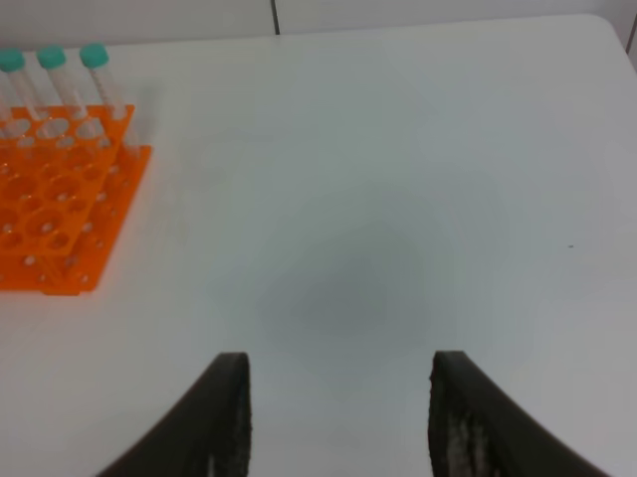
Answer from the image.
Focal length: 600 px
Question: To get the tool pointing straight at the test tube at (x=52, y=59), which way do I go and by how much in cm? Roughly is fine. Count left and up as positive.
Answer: +20, +2

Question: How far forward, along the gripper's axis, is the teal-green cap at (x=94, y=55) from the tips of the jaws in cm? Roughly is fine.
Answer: 39

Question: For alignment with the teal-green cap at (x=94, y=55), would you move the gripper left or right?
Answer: left

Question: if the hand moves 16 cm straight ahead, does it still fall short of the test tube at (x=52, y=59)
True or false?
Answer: true

